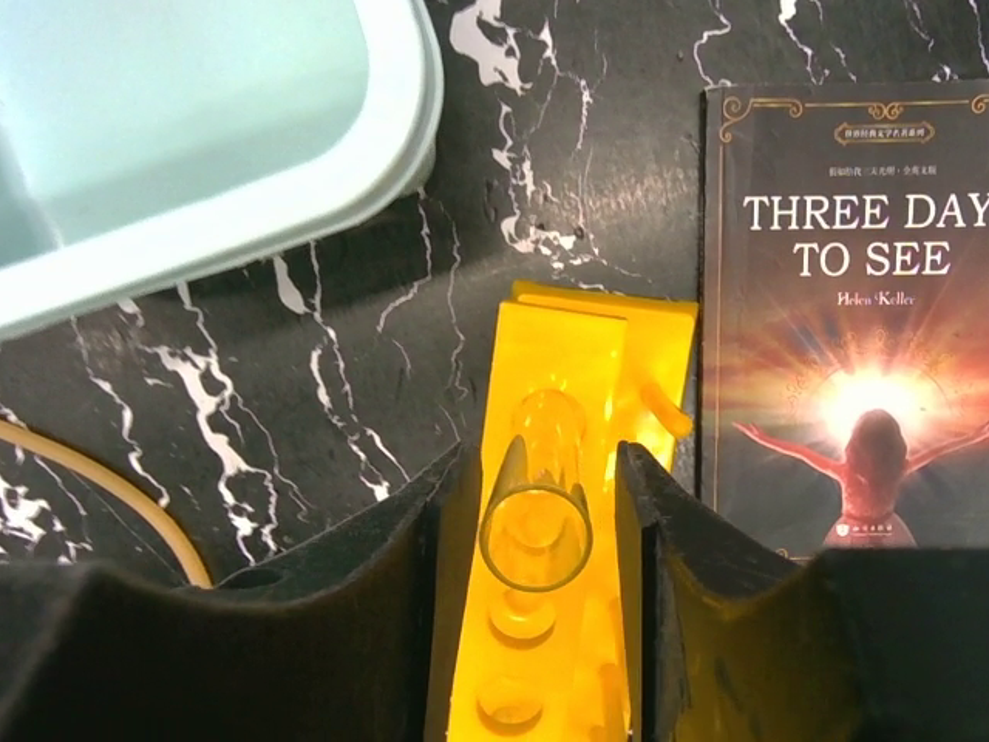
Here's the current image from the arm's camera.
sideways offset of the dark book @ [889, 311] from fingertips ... 13.9 cm right
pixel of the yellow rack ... [603, 348]
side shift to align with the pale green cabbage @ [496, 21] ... Pale green cabbage not visible
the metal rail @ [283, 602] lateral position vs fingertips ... Not in view
